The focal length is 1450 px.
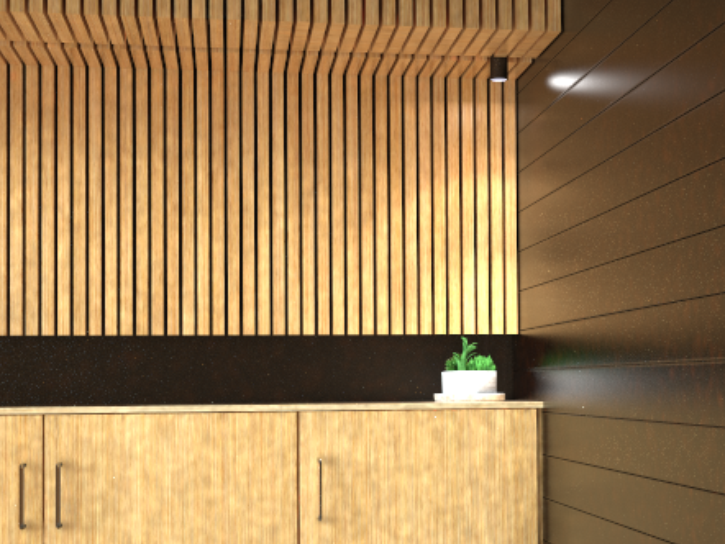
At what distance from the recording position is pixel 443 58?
25.3ft

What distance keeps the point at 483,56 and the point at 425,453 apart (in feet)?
6.89

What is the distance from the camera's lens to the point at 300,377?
26.6 ft

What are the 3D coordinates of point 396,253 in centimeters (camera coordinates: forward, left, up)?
(801, -19, 10)

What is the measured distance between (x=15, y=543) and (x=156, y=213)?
74.1 inches

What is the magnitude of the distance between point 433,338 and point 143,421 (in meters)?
1.80

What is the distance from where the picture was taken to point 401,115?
807 centimetres

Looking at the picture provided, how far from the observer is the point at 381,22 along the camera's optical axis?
7004mm

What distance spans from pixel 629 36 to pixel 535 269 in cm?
200

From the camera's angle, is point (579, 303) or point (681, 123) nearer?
point (681, 123)

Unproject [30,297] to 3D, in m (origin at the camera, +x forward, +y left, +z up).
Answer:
(7.81, 1.73, -0.14)

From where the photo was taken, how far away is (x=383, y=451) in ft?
24.0

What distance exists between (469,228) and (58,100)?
7.51 feet

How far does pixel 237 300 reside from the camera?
311 inches

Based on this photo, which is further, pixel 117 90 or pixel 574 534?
pixel 117 90

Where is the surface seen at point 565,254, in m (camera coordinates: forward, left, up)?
(6.93, -0.97, 0.08)

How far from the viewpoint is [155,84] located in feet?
26.1

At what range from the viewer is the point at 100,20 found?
698cm

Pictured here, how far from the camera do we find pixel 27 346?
314 inches

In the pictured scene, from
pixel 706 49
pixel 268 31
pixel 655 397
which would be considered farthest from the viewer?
pixel 268 31

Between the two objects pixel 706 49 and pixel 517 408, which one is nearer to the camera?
pixel 706 49

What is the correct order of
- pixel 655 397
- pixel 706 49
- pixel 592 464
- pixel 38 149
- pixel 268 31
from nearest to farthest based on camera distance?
1. pixel 706 49
2. pixel 655 397
3. pixel 592 464
4. pixel 268 31
5. pixel 38 149

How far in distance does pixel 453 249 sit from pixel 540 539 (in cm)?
169
